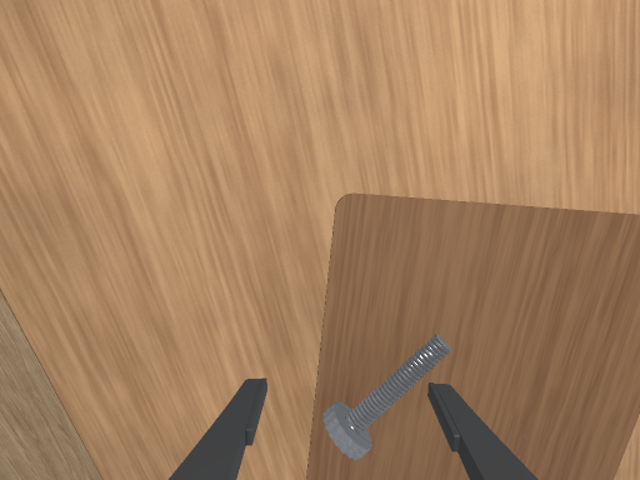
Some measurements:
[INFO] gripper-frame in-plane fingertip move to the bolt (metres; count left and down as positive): (-0.01, 0.03)
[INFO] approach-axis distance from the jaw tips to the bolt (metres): 0.03
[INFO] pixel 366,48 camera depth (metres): 0.17
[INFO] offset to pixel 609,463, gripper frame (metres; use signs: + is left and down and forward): (-0.18, 0.10, 0.08)
